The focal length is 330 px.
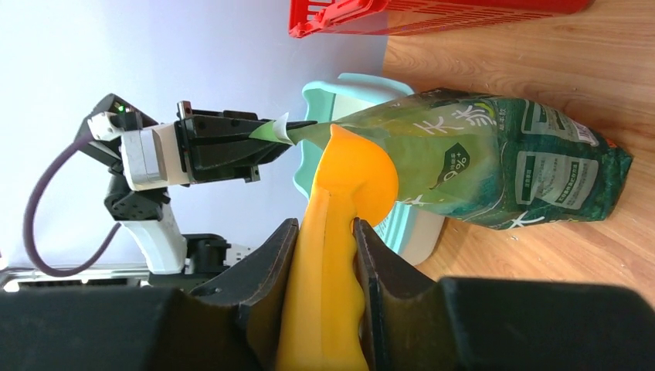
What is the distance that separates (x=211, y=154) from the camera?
0.310m

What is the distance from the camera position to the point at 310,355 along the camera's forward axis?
78mm

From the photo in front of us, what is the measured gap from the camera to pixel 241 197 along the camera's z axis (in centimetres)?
94.4

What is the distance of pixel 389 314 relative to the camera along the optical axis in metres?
0.061

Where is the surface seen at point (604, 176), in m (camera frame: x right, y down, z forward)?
(0.234, -0.006, 0.274)

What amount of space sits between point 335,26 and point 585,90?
279 millimetres

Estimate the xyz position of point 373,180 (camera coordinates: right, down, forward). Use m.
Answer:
(0.023, -0.001, 0.155)

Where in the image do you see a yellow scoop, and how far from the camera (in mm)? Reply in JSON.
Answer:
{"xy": [340, 193], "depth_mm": 137}

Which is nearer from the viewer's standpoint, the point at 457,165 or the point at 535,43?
the point at 457,165

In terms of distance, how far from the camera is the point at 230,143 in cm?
31.7

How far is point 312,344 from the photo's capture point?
8.0cm

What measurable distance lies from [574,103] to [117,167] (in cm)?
49.3

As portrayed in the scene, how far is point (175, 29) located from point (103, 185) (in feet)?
1.435

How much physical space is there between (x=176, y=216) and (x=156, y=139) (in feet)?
2.356

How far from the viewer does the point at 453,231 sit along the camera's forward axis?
514 millimetres

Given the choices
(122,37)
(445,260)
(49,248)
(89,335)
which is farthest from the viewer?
(49,248)

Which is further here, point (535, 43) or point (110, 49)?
point (110, 49)

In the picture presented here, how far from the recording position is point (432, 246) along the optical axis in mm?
541
